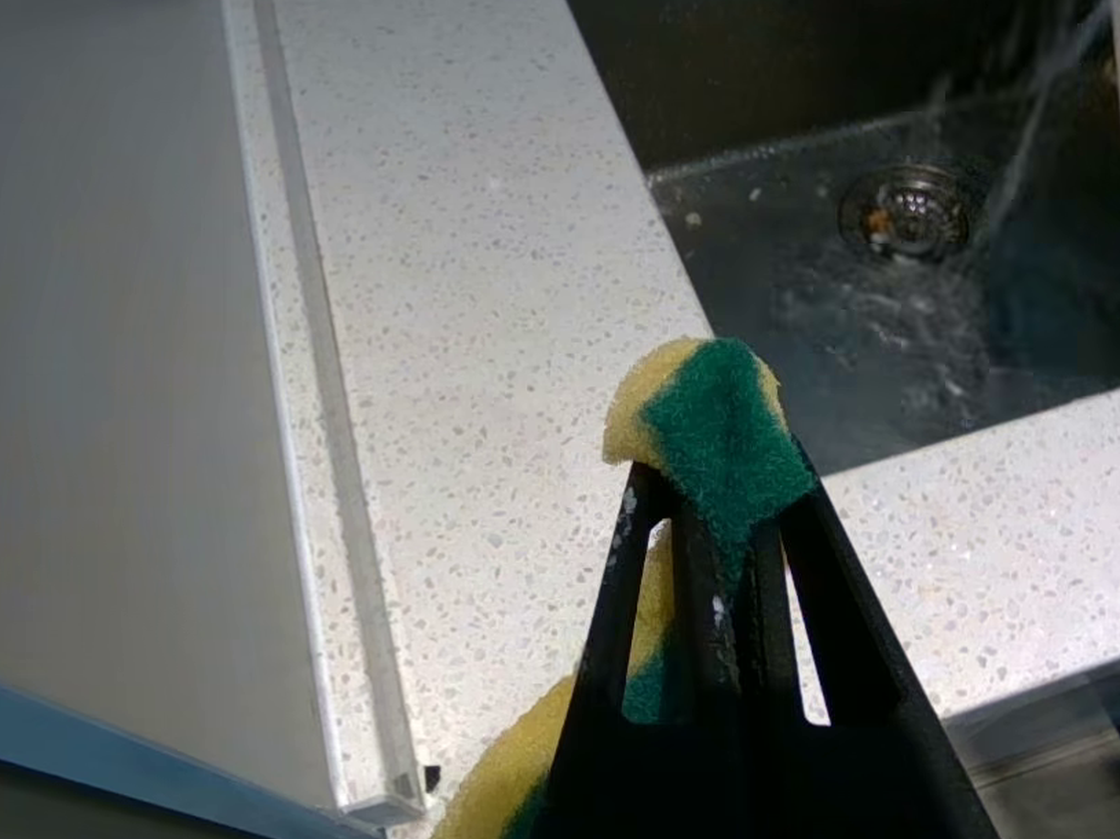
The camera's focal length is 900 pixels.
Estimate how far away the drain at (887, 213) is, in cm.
69.3
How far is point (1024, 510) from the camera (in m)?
0.350
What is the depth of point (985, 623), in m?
0.329
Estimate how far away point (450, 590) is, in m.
0.335
